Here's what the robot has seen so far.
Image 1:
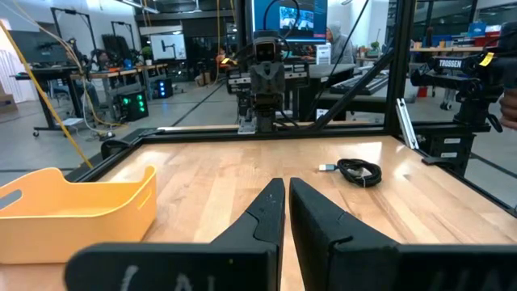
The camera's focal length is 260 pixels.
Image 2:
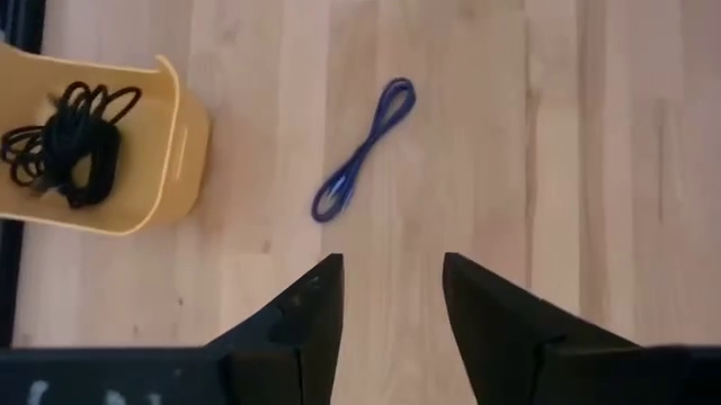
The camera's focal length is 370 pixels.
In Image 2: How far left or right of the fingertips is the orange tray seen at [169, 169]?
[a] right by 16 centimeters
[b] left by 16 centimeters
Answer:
b
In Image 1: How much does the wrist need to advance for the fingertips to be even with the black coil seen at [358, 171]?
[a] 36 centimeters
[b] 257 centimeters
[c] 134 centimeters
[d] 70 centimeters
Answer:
a
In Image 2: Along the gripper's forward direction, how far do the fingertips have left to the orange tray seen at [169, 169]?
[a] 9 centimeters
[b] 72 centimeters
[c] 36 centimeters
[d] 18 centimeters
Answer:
d
